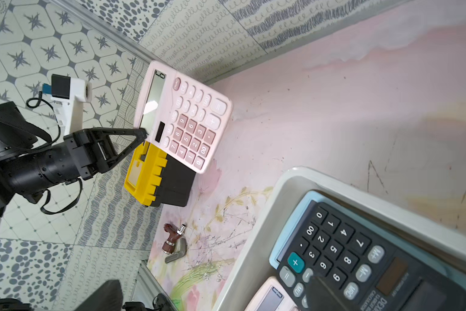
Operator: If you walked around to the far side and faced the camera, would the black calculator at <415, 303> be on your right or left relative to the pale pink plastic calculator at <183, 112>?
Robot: left
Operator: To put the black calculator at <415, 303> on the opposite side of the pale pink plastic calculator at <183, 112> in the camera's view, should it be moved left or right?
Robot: left
